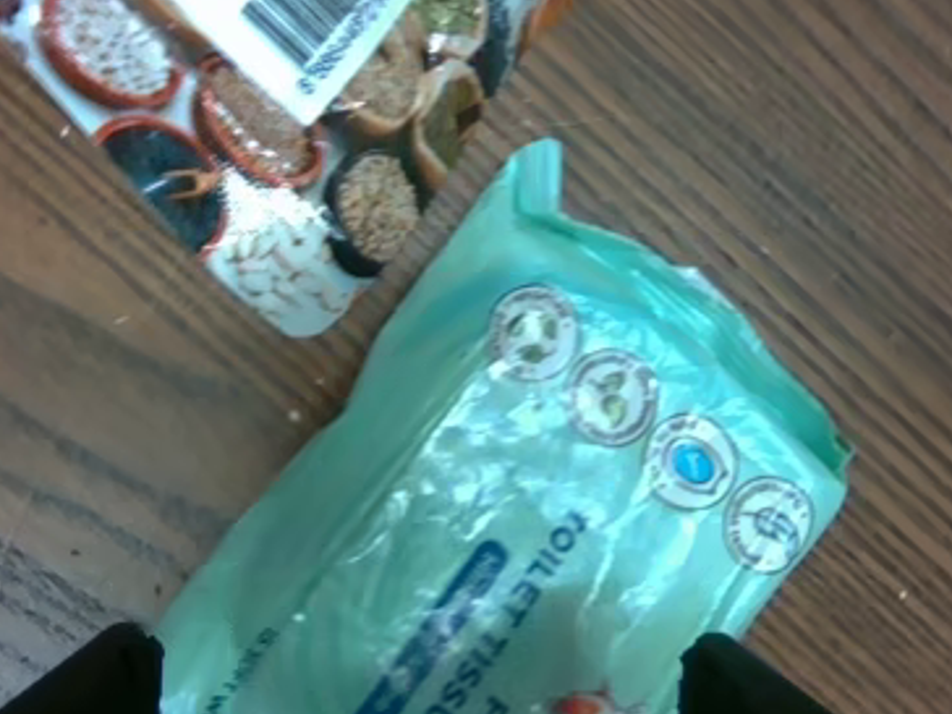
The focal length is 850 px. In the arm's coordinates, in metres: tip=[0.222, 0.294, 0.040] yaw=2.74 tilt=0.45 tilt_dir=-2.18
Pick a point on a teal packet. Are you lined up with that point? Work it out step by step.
Teal packet: at (555, 508)
Spot straight below the gripper: (423, 619)
Gap right in the picture ≈ 0.019 m
Gap up in the picture ≈ 0.015 m
Picture right, in the arm's axes = (cos(yaw), sin(yaw)) = (cos(2.74), sin(2.74)) = (-0.920, 0.391)
Picture up, in the arm's axes = (-sin(yaw), cos(yaw)) = (-0.391, -0.920)
Move = gap right × picture right + gap up × picture up = 0.019 × (-0.920, 0.391) + 0.015 × (-0.391, -0.920) = (-0.023, -0.006) m
New position = tip + move = (0.222, 0.294) + (-0.023, -0.006) = (0.199, 0.288) m
Distance to move = √((-0.023)² + (-0.006)²) = 0.024 m
Lined up (within 0.02 m)? 0.024 ≥ 0.02, so no
